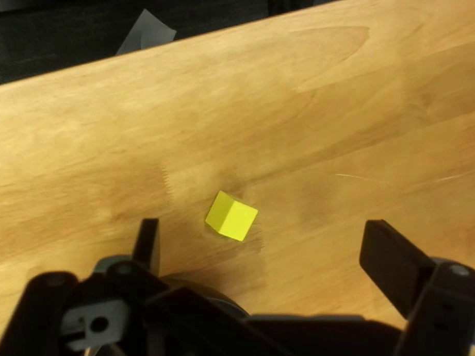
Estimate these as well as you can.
Would you mind estimating how wide the yellow block at 231,215 is in cm? Digits only.
Answer: 4.1
Give the depth of the yellow block at 231,215 relative to the camera. [cm] Digits only.
Answer: 34.3
